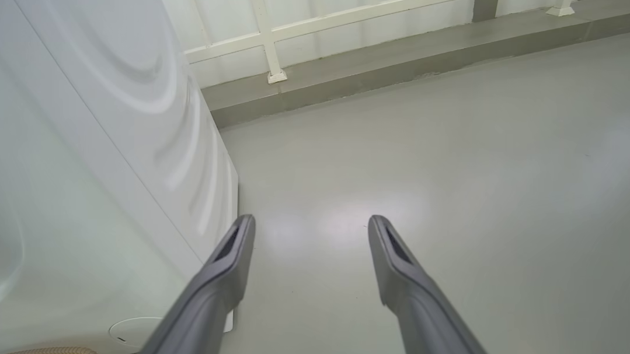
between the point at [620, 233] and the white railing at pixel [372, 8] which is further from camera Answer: white railing at pixel [372, 8]
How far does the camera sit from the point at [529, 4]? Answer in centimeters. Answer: 113
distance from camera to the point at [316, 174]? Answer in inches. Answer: 28
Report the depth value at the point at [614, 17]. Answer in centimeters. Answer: 95
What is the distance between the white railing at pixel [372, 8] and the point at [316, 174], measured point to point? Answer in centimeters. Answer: 64
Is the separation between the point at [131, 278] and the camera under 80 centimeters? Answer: yes
